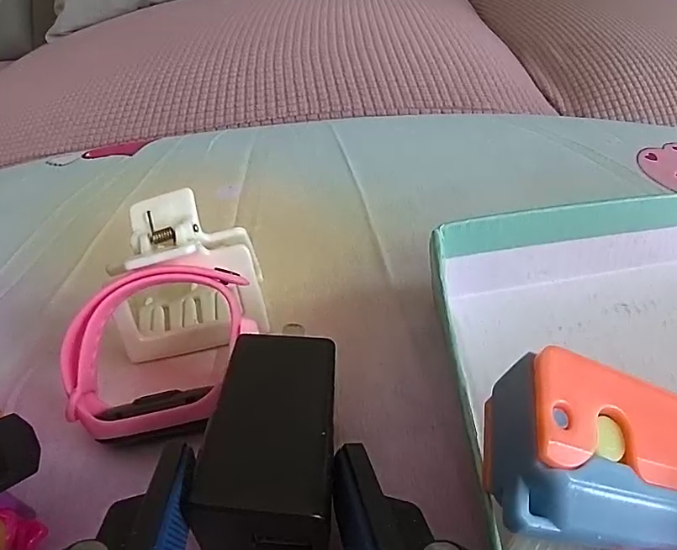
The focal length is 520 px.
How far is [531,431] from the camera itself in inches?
3.46

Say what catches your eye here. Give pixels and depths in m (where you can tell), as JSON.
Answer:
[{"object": "black charger block", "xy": [268, 452], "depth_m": 0.105}, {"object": "teal-rimmed box lid", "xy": [456, 317]}, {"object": "orange-and-blue toy", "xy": [603, 460], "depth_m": 0.086}, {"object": "pink wristband", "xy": [136, 376], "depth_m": 0.165}]

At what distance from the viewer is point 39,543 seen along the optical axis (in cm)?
11.6

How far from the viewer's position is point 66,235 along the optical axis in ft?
0.757

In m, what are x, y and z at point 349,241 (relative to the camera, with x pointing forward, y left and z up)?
(0.202, -0.004, 0.013)

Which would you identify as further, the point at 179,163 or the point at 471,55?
the point at 471,55

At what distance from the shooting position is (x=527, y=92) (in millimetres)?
360

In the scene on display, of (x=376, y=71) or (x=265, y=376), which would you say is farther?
(x=376, y=71)

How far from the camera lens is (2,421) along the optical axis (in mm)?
115

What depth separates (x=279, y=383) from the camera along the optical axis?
120mm

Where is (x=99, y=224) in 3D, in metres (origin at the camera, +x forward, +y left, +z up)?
(0.232, 0.115, 0.026)

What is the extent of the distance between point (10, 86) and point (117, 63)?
0.183m

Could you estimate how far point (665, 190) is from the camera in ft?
0.681

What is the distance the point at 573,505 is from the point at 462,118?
0.766 feet

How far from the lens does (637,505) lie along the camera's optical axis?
0.084 m

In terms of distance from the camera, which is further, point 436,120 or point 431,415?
point 436,120

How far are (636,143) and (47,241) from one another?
31.3 centimetres

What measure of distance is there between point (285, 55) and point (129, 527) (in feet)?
1.260
